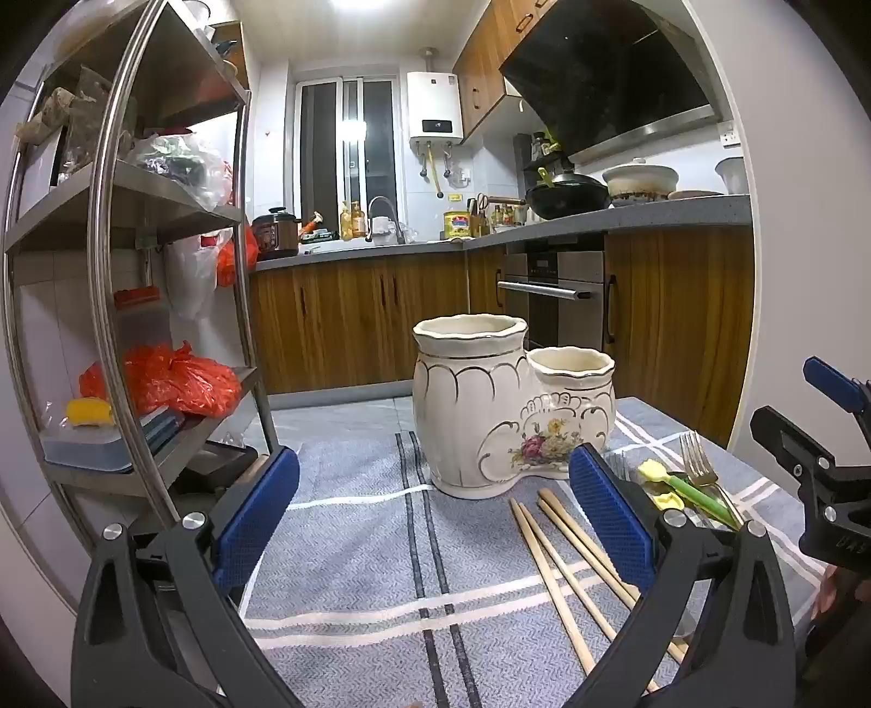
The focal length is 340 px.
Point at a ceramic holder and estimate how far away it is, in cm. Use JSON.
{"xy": [489, 414], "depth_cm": 21.6}
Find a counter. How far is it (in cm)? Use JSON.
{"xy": [672, 213], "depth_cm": 40.4}
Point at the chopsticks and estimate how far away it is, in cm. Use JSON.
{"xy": [560, 563], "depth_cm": 16.8}
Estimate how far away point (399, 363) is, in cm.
172.0
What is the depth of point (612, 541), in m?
0.072
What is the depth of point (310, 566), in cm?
17.6
